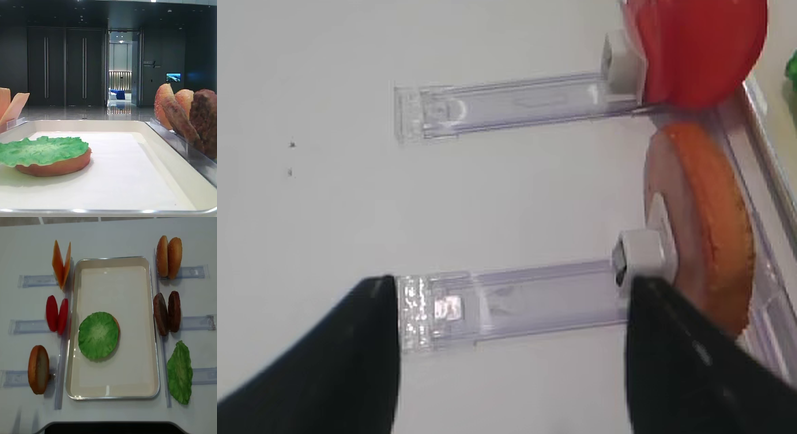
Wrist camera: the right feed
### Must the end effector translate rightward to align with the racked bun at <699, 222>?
yes

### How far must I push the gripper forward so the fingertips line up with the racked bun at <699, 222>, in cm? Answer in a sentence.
The along-axis distance from the fingertips to the racked bun at <699, 222> works out to 11.6 cm.

